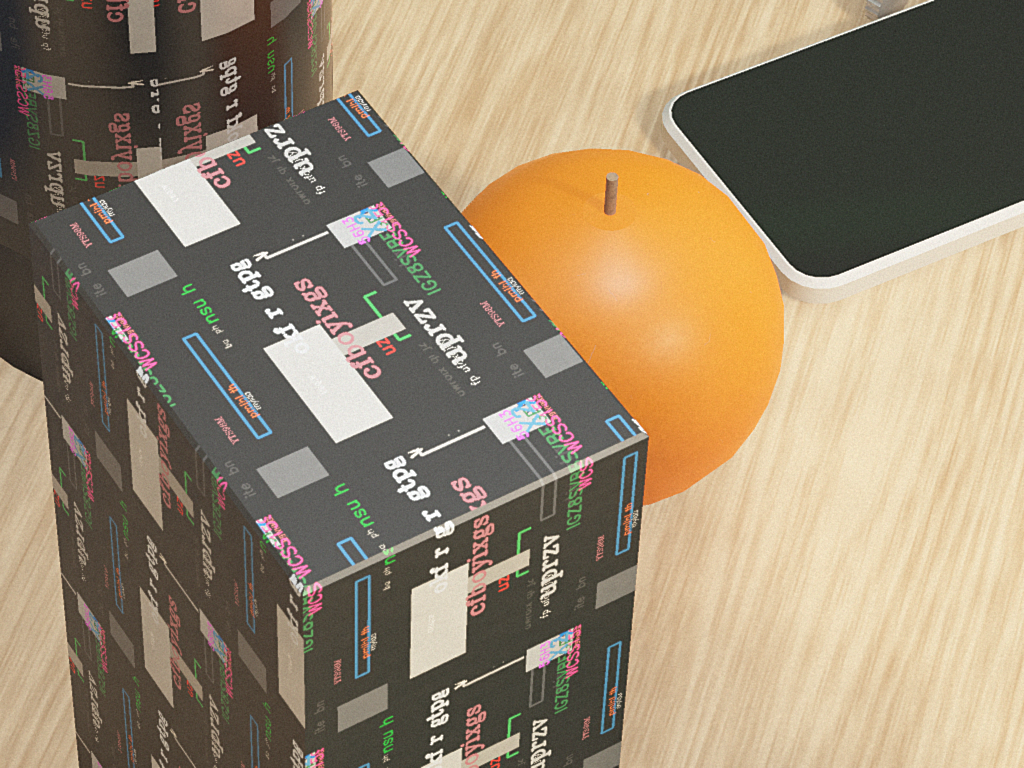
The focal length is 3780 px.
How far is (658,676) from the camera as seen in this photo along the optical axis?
794 mm

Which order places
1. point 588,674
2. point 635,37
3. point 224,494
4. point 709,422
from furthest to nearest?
1. point 635,37
2. point 709,422
3. point 588,674
4. point 224,494

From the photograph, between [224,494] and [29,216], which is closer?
[224,494]

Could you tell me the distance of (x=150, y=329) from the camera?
631 mm

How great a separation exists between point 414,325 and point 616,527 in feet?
0.16

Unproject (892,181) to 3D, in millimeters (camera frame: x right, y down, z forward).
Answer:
(89, -47, 881)

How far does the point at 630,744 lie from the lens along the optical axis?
30.79 inches

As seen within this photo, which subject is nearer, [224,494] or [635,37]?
[224,494]

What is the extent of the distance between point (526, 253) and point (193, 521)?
0.546 ft

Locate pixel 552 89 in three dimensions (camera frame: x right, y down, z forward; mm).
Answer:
(10, -71, 910)

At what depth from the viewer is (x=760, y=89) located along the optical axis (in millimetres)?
900

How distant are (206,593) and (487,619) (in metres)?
0.05

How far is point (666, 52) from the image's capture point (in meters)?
0.92

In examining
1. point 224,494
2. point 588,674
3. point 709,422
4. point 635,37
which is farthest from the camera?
point 635,37

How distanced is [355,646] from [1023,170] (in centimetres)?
32.1

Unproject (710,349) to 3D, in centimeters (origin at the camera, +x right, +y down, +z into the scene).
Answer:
(4.1, -0.7, 77.8)

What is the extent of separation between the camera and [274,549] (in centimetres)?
60.1

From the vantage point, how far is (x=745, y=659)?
2.616 ft

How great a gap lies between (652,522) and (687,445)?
0.04 m

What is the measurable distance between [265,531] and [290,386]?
31 mm

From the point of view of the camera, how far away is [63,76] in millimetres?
767

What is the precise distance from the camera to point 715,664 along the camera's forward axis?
796mm
